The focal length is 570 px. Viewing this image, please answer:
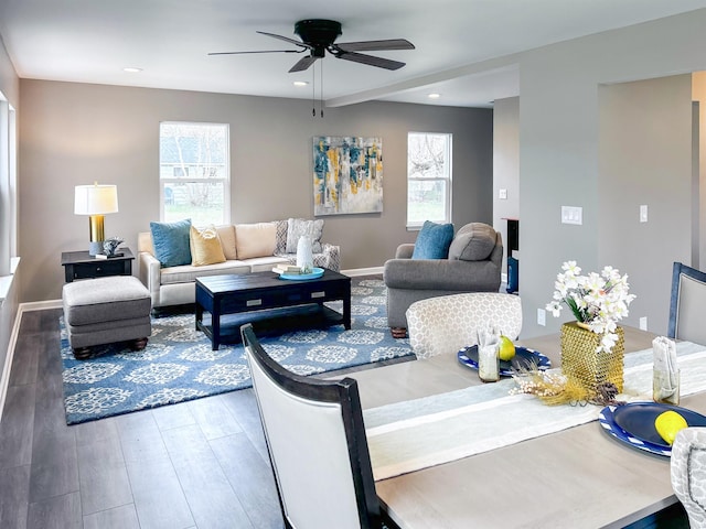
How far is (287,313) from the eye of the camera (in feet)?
18.3

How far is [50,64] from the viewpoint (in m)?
5.10

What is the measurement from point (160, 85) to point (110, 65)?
46.2 inches

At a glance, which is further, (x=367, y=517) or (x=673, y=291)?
(x=673, y=291)

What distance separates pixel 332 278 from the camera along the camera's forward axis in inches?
201

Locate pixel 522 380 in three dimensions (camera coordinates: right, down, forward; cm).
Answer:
(50, 34, 169)

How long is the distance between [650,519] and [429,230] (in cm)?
431

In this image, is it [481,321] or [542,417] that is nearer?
[542,417]

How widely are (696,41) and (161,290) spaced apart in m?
4.88

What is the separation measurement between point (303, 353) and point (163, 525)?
7.55 feet

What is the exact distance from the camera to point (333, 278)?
201 inches

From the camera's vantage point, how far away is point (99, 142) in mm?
6305

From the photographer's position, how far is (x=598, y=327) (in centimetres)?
156

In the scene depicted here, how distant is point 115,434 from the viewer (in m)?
3.11

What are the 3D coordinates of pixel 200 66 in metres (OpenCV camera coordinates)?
(-1.39, -1.80, 5.16)

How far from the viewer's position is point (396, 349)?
4.62 meters

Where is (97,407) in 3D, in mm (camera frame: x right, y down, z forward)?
(-1548, 866, 3449)

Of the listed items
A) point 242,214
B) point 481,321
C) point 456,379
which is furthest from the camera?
point 242,214

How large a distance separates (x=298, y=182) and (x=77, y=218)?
2.72 metres

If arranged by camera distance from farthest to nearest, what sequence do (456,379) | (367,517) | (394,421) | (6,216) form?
(6,216), (456,379), (394,421), (367,517)

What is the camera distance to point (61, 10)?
3393mm

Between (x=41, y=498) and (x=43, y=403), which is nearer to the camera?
(x=41, y=498)

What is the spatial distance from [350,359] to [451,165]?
5.09m
